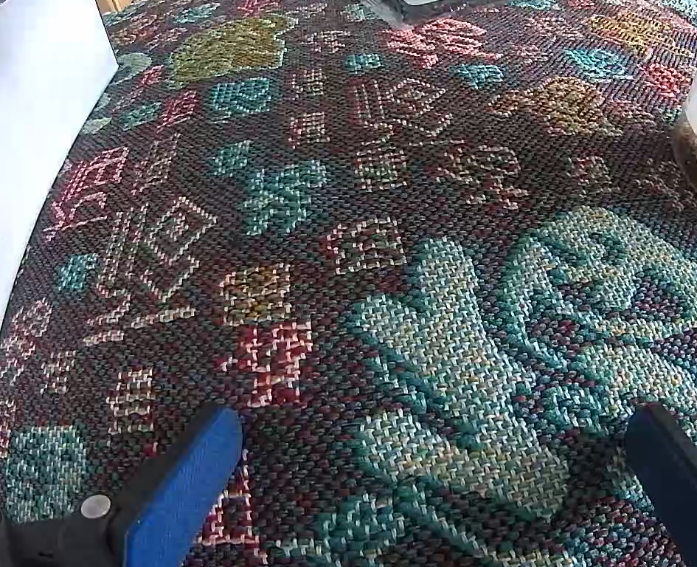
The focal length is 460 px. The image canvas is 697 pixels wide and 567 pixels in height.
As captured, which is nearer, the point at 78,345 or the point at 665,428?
the point at 665,428

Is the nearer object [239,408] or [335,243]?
[239,408]

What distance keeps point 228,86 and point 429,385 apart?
200 millimetres

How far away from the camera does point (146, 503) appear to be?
0.07 m

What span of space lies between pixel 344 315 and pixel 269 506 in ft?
0.20

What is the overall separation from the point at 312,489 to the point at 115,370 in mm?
79

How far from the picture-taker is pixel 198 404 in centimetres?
12.8

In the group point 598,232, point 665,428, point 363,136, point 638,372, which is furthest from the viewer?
point 363,136

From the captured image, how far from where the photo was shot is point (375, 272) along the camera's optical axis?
0.15 m

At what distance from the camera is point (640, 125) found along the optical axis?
0.17m

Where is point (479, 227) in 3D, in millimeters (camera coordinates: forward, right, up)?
(153, 45, 20)

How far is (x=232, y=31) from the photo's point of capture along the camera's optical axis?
0.946ft

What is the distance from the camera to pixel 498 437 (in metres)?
0.11

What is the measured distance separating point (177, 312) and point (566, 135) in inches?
6.75

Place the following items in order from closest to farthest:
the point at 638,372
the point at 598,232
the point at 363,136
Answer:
the point at 638,372, the point at 598,232, the point at 363,136

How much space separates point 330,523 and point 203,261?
0.10 metres

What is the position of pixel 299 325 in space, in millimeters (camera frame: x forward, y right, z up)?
(139, -15, -13)

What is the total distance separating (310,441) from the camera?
117 millimetres

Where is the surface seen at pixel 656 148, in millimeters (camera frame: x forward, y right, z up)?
(166, 137, 63)

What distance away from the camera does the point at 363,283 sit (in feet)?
0.48

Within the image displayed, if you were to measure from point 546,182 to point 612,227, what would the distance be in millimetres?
32

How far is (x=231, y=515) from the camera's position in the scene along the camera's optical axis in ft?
0.35

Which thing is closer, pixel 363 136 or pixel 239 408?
pixel 239 408
